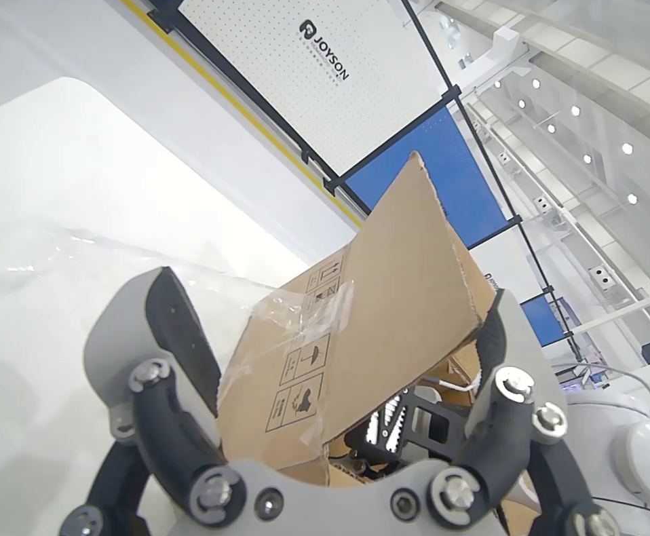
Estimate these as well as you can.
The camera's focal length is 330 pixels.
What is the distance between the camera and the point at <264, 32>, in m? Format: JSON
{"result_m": 1.858}
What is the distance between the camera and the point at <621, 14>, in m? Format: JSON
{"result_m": 5.503}
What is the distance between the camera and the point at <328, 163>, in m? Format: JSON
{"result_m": 2.497}
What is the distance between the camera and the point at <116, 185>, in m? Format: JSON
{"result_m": 0.348}
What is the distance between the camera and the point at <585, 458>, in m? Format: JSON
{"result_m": 0.207}
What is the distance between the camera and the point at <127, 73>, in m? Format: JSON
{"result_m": 1.344}
